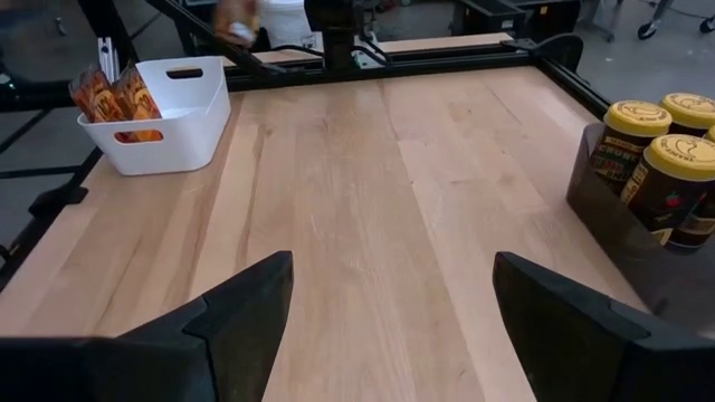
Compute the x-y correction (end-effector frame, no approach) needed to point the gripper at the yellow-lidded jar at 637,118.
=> The offset is 23.1 centimetres right and 1.4 centimetres up.
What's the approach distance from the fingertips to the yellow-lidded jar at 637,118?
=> 22.3 centimetres or so.
